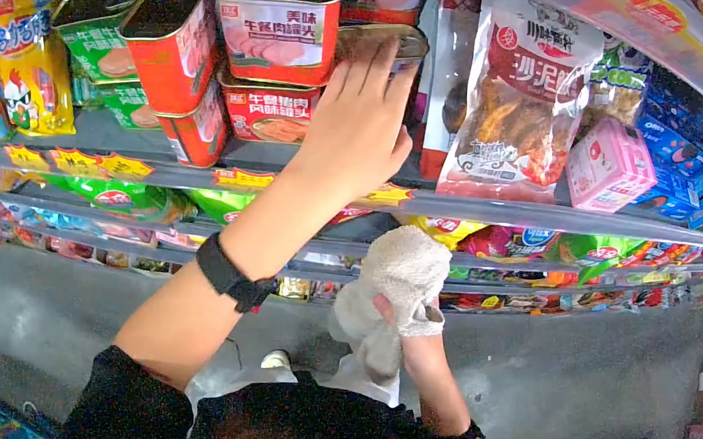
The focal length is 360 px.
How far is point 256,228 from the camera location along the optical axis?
9.37 inches

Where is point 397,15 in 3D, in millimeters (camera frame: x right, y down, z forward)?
(53, -212, 325)

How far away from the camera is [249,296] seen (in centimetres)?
25.0

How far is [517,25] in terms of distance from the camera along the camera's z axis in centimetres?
26.9

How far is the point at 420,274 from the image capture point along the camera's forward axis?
32.2cm

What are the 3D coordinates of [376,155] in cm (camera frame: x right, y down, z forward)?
(1.9, -4.8, 26.3)

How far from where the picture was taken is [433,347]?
1.105 ft

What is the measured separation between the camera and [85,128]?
0.35 m

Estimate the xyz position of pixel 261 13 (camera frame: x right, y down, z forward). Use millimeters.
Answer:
(-62, -149, 218)

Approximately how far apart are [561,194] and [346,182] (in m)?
0.31

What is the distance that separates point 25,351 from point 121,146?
166.6cm

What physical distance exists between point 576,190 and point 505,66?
19.7cm

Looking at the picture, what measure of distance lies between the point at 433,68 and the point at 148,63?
0.874 feet

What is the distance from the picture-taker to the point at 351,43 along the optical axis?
1.061ft

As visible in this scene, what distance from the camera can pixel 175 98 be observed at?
25.5cm

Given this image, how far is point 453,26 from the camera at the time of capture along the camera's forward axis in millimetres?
299
